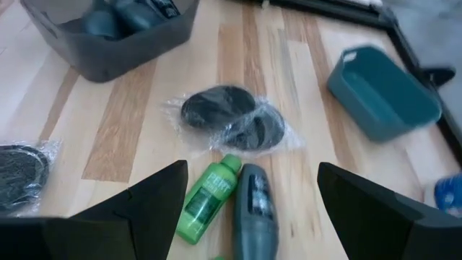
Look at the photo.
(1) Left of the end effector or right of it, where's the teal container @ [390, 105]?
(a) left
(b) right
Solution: (b) right
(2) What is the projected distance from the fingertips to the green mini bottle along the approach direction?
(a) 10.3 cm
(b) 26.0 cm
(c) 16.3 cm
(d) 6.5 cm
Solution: (a) 10.3 cm
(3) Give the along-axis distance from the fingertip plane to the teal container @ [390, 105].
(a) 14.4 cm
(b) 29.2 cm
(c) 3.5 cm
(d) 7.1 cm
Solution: (b) 29.2 cm
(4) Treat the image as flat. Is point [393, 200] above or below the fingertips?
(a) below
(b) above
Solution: (a) below
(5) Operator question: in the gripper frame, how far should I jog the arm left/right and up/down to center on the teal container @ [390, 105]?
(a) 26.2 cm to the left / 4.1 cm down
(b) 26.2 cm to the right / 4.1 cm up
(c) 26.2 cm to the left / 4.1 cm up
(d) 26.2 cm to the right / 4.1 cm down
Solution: (d) 26.2 cm to the right / 4.1 cm down
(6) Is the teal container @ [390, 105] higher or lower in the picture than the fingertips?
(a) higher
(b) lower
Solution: (a) higher
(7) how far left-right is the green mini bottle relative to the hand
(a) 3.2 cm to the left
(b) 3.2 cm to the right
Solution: (a) 3.2 cm to the left
